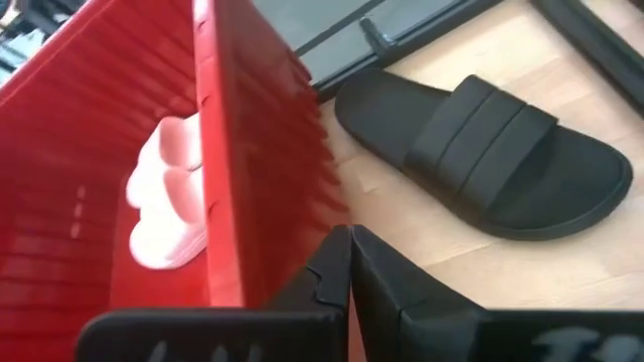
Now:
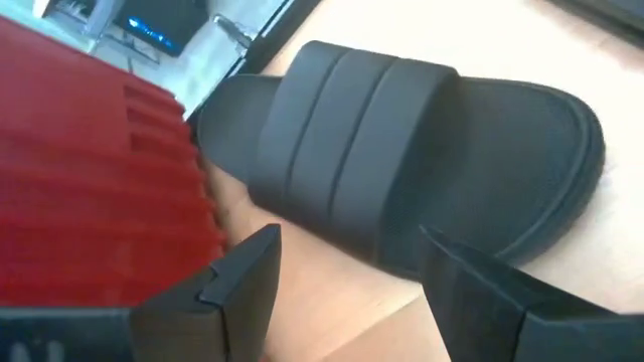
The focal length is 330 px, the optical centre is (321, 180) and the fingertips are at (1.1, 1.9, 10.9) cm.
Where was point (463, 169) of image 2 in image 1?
[545, 178]
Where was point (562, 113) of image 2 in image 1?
[612, 159]
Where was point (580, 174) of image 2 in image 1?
[615, 195]
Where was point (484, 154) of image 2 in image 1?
[561, 172]
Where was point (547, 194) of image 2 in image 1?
[593, 201]
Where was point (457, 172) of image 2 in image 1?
[541, 179]
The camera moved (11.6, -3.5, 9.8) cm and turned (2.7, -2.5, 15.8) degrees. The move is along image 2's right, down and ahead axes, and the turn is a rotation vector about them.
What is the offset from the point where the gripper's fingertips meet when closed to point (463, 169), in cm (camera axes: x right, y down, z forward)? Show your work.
Same point in image 1: (545, 178)
Lens distortion: small
Without the rotation = (545, 178) rotated by (-2.7, 2.5, -15.8) degrees = (558, 129)
Parallax in x = 558 − 463 = 95 px
Pixels from centre = 558 − 321 = 237 px
Depth = (focal length × move right − pixels from centre × move ahead) / parallax = (330 × 11.6 − 237 × 9.8) / 95 = (3828 − 2322.6) / 95 = 1505.4 / 95 = 15.8 cm
Right of the camera = (x − centre x) × depth / focal length = (463 − 321) × 15.8 / 330 = 6.8 cm
Down from the camera = (y − centre y) × depth / focal length = (169 − 180) × 15.8 / 330 = -0.5 cm
Offset = (right, down, depth) − fingertips = (6.8, -0.5, 15.8) − (1.1, 1.9, 10.9) = (5.7, -2.4, 4.9) cm
Is that point where the fingertips would close? no
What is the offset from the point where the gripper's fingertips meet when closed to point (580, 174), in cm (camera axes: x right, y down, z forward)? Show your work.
Same point in image 1: (615, 195)
Lens distortion: small
Without the rotation = (615, 195) rotated by (-2.7, 2.5, -15.8) degrees = (636, 125)
Parallax in x = 636 − 580 = 56 px
Pixels from centre = 636 − 321 = 315 px
Depth = (focal length × move right − pixels from centre × move ahead) / parallax = (330 × 11.6 − 315 × 9.8) / 56 = (3828 − 3087) / 56 = 741 / 56 = 13.2 cm
Right of the camera = (x − centre x) × depth / focal length = (580 − 321) × 13.2 / 330 = 10.4 cm
Down from the camera = (y − centre y) × depth / focal length = (174 − 180) × 13.2 / 330 = -0.2 cm
Offset = (right, down, depth) − fingertips = (10.4, -0.2, 13.2) − (1.1, 1.9, 10.9) = (9.3, -2.1, 2.3) cm
Is that point where the fingertips would close? no
